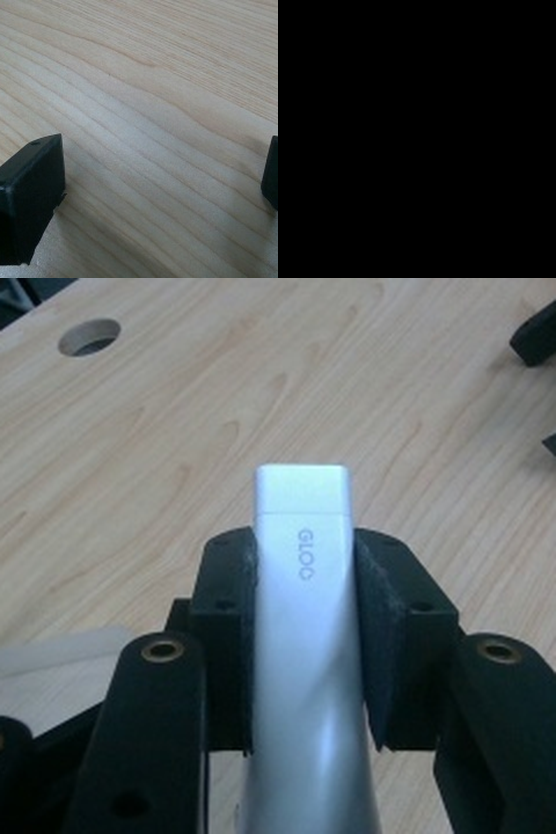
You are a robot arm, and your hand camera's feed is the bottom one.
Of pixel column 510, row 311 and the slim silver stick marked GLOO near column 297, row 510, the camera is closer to the slim silver stick marked GLOO near column 297, row 510.
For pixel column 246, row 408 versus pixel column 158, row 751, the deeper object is pixel column 246, row 408.
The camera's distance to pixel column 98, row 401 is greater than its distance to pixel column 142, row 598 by 0.092 metres.
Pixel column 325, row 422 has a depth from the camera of 0.286 metres.
